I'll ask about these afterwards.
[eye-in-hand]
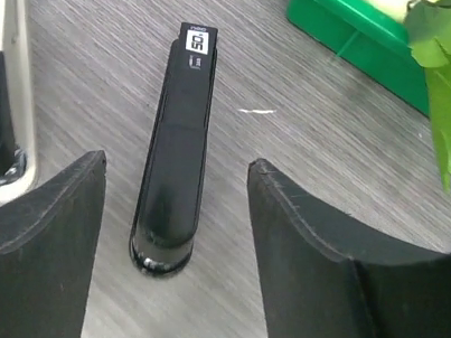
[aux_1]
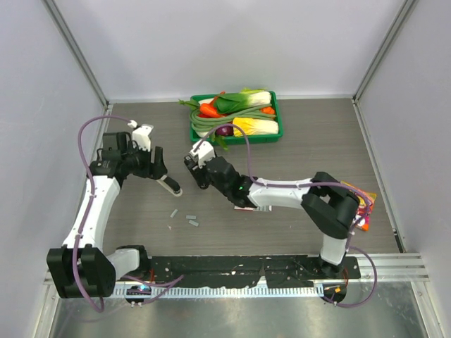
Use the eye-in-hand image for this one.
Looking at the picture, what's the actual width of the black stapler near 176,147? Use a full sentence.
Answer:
The real-world width of the black stapler near 176,147 is close to 2.8 centimetres.
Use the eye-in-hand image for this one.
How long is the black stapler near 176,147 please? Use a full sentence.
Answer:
In real life, the black stapler near 176,147 is about 14.9 centimetres long.
